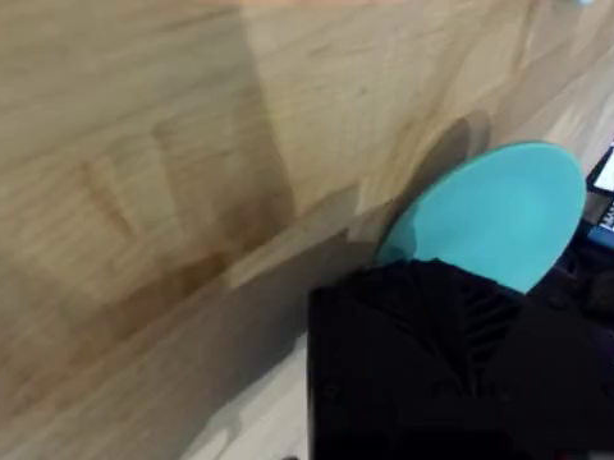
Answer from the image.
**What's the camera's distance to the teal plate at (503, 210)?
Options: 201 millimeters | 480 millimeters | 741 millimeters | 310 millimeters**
201 millimeters

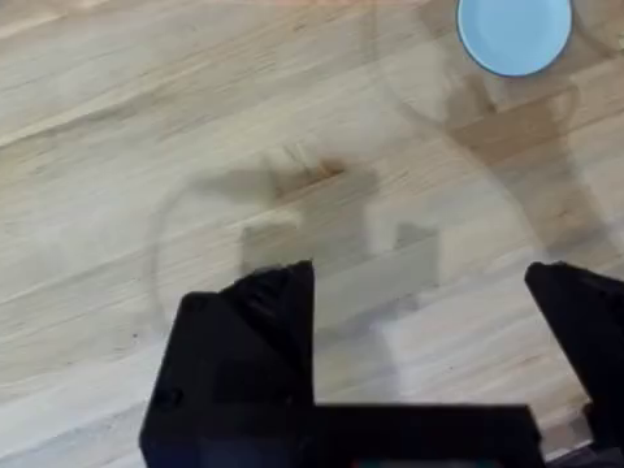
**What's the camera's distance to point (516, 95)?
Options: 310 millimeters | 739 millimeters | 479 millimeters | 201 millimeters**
479 millimeters

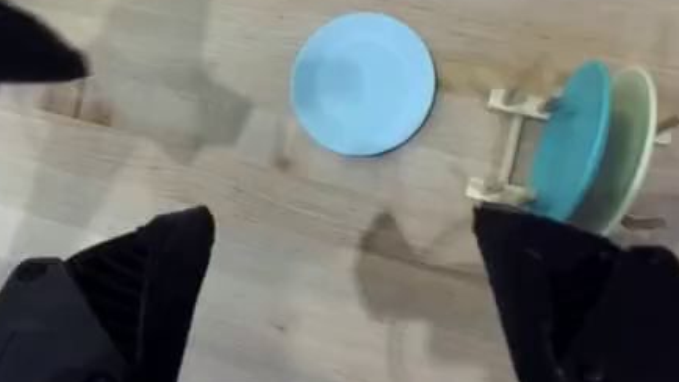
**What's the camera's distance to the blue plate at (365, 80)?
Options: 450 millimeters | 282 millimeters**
450 millimeters

